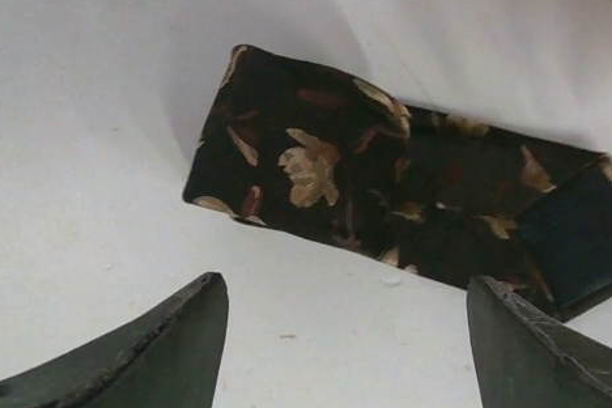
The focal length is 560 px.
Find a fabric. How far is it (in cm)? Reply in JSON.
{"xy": [391, 181], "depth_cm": 21.0}
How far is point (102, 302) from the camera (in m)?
0.261
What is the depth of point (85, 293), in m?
0.261
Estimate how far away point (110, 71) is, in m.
0.268
